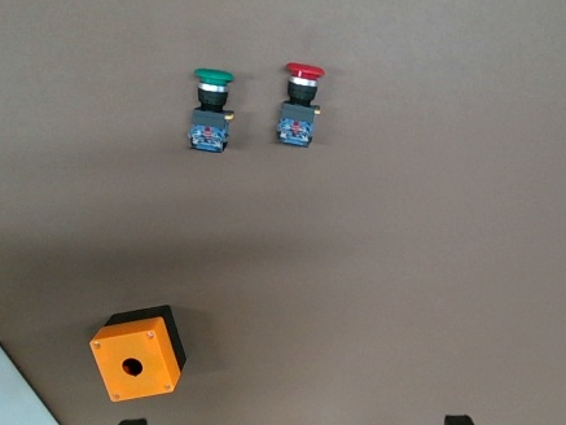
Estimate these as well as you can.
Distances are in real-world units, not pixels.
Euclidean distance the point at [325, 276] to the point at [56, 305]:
316 mm
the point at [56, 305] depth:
603 mm
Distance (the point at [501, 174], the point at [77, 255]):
483 mm
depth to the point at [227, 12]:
509 mm
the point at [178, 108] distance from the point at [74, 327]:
290 mm
